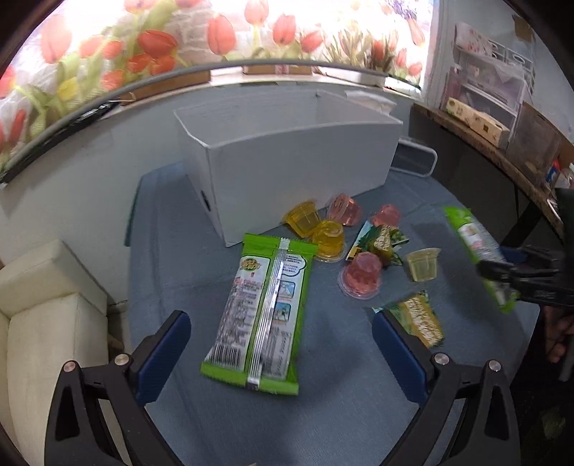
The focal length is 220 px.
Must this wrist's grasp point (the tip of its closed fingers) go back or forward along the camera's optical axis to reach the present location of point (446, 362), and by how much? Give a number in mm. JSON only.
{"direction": "back", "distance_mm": 73}

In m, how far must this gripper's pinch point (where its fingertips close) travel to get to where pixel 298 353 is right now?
0.068

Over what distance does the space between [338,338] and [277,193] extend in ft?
0.508

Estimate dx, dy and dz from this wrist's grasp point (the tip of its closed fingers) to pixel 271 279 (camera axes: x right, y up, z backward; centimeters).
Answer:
(-1.1, 0.6, -6.7)

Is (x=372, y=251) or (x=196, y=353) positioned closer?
(x=196, y=353)

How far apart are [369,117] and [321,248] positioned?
0.249m

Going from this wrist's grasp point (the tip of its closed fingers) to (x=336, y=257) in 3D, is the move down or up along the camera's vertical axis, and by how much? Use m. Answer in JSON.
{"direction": "up", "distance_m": 0.024}

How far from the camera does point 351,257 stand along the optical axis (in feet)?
0.763

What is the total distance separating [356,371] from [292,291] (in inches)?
3.62

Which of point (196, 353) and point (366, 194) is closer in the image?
point (196, 353)

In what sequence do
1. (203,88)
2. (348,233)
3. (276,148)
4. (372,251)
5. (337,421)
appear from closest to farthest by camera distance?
(337,421) → (276,148) → (372,251) → (348,233) → (203,88)

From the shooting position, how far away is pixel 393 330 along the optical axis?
0.086 metres

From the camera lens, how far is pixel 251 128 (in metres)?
0.352

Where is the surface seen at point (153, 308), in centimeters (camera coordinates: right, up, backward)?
(-12.9, -6.1, -18.6)

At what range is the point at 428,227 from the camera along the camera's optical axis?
0.928 ft

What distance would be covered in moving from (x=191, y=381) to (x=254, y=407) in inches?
2.20

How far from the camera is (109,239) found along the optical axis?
0.509 meters

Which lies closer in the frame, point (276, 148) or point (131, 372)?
point (131, 372)

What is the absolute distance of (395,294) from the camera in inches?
8.23

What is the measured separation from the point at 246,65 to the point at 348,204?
386 millimetres

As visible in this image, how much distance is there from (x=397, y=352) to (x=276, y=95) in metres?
0.411

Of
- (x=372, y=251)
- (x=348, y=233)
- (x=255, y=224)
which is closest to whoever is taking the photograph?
(x=372, y=251)

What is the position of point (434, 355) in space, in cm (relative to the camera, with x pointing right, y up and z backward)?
(5.9, -4.2, -6.4)

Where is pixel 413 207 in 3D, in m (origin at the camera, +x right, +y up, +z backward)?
(0.210, 0.065, -0.310)

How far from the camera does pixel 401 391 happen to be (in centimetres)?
14.3

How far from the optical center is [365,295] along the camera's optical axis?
0.209 metres

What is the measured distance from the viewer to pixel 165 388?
5.43 inches
